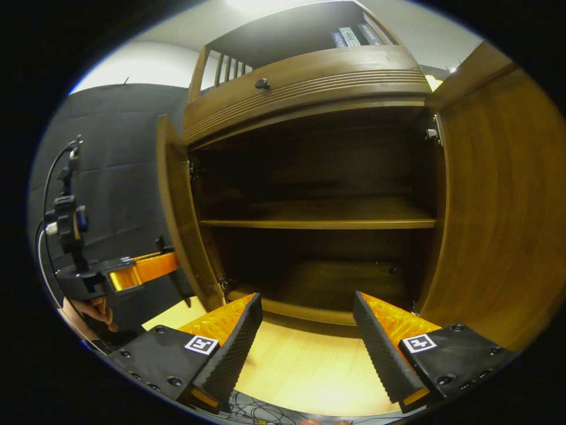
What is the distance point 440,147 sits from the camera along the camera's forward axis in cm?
17.1

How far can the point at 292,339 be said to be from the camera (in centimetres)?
41.9

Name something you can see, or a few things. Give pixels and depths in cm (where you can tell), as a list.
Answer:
- shoe cabinet (306, 77): 24.0 cm
- light wood floor (306, 372)

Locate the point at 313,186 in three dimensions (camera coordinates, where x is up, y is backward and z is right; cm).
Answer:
(9.7, -61.8, 10.0)

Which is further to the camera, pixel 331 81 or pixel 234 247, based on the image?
pixel 234 247

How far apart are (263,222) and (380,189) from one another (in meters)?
0.394

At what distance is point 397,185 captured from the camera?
0.501 meters

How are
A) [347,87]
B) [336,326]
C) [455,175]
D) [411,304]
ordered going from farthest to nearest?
[336,326]
[411,304]
[347,87]
[455,175]

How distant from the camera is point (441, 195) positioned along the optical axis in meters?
0.196

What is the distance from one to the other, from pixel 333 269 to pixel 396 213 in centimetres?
38.6

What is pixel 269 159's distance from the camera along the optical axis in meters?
0.655

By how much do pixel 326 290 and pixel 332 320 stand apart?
0.127m

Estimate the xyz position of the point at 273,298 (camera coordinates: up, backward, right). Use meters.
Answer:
(-0.277, -0.490, -0.034)

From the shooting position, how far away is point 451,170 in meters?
0.159

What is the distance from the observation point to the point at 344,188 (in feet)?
1.894

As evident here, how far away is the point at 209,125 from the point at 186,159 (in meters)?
0.119

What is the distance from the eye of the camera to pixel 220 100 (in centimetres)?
32.7

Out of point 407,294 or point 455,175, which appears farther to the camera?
point 407,294
